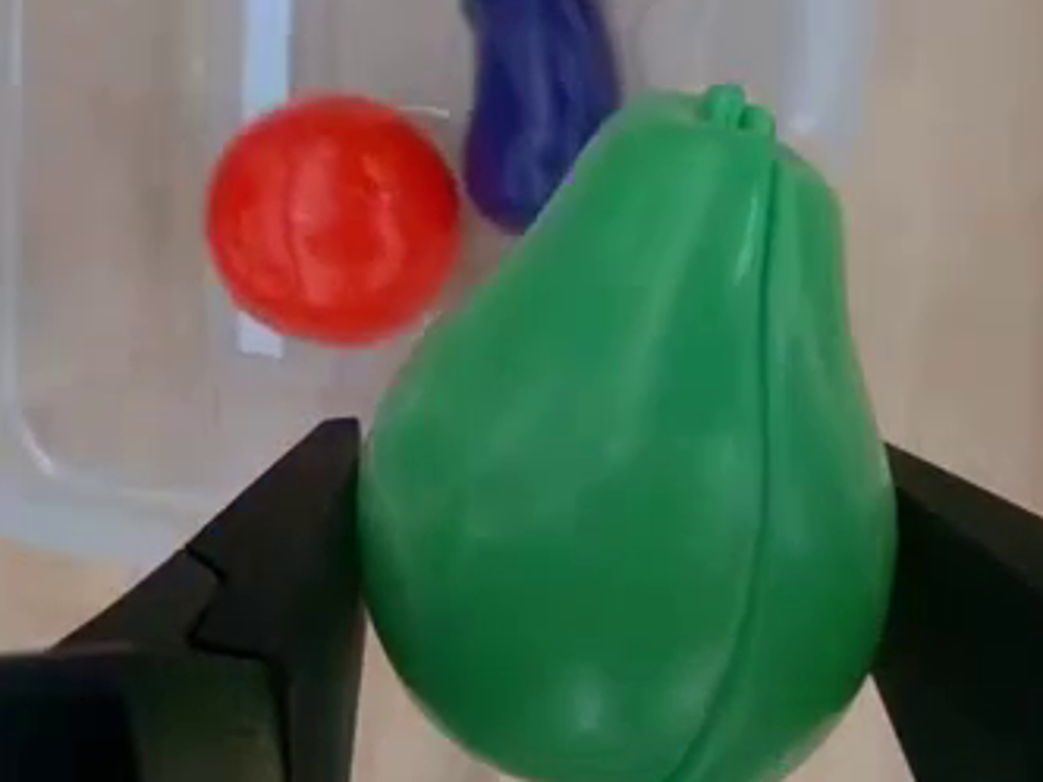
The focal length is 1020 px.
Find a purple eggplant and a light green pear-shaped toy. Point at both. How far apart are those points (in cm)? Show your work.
Purple eggplant: pixel (532, 23), depth ~ 20.7 cm
Light green pear-shaped toy: pixel (626, 497), depth ~ 7.6 cm
Gap in the image plane ~ 7.2 cm
Depth gap = 20.7 - 7.6 = 13.1 cm
Total distance = sqrt(gap in the image plane**2 + depth gap**2) = sqrt(7.2**2 + 13.1**2) = 14.9 cm
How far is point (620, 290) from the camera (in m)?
0.081
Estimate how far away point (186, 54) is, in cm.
25.4
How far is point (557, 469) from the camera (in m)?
0.077
